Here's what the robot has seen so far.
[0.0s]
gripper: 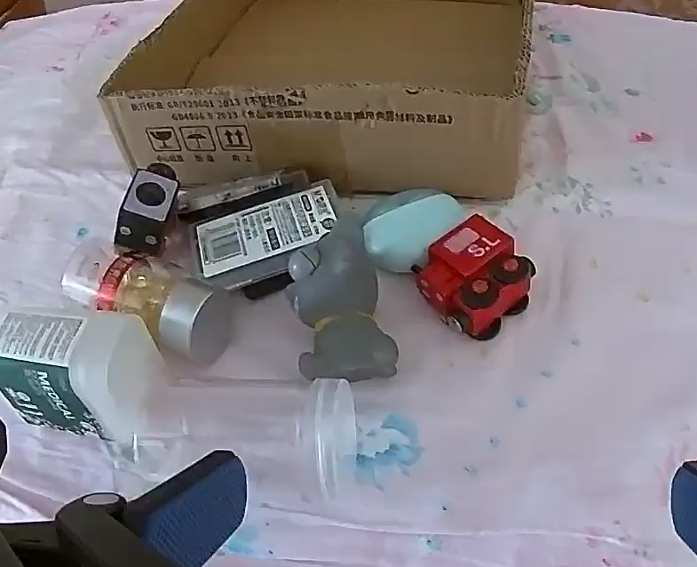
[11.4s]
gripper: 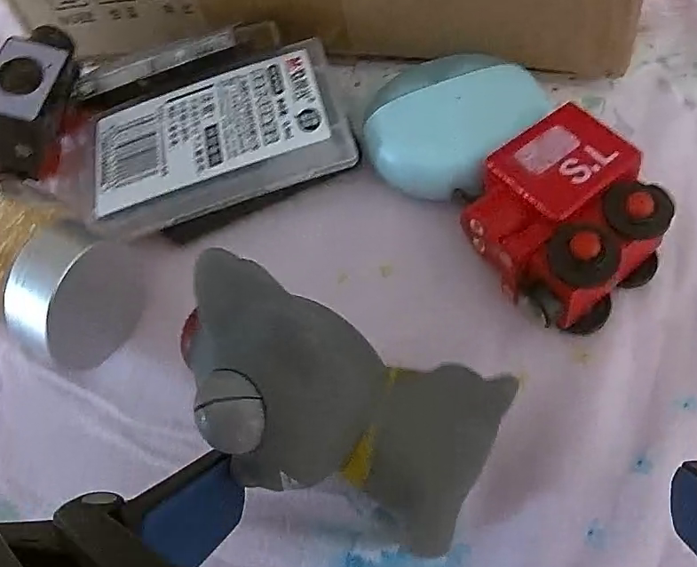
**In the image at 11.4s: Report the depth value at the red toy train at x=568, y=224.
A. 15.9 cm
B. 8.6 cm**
A

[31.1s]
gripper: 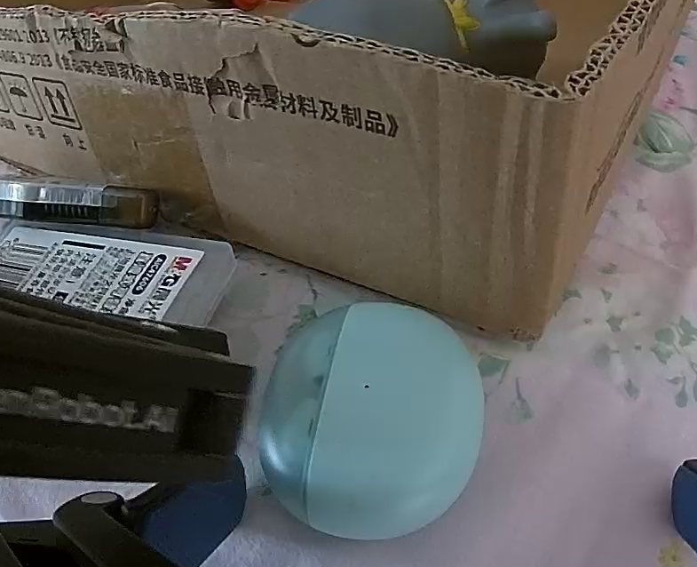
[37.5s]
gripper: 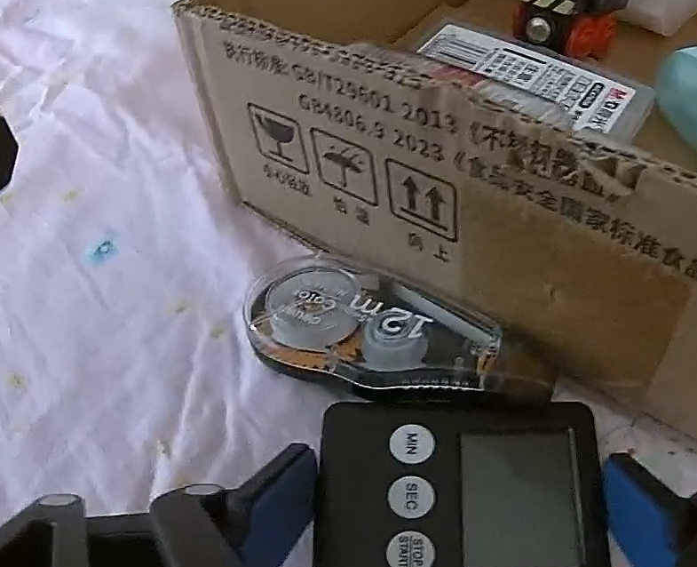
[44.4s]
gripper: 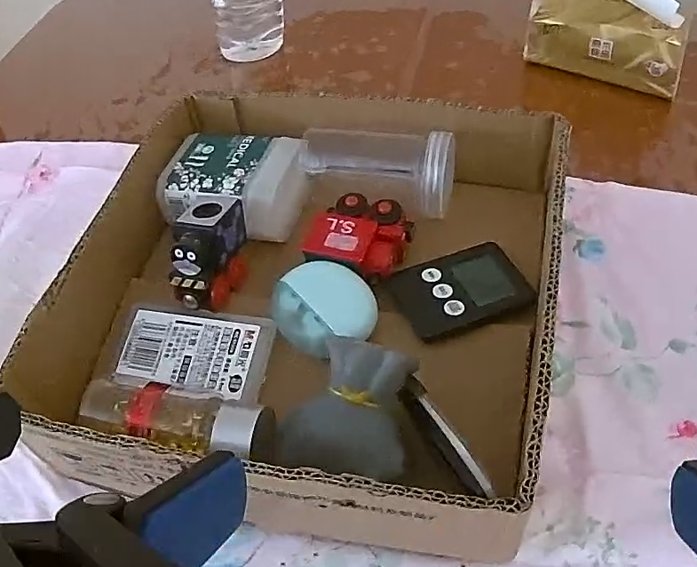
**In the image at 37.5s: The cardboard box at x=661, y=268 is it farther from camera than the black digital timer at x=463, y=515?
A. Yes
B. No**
B

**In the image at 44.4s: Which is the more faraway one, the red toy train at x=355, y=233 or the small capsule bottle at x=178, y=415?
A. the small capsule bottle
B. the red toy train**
B

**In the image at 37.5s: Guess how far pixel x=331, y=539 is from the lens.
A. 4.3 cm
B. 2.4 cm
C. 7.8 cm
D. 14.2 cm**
D

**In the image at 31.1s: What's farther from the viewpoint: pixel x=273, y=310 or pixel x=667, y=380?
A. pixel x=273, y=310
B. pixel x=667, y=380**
A

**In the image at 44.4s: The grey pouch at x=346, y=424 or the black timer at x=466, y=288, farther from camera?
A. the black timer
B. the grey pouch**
A

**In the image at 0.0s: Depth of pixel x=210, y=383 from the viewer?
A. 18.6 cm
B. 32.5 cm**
B

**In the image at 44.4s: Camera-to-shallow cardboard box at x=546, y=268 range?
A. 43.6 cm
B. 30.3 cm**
B

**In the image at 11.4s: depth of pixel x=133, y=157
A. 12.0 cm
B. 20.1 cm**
B

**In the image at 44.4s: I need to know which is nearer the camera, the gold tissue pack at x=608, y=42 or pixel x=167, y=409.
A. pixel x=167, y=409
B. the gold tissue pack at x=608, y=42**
A

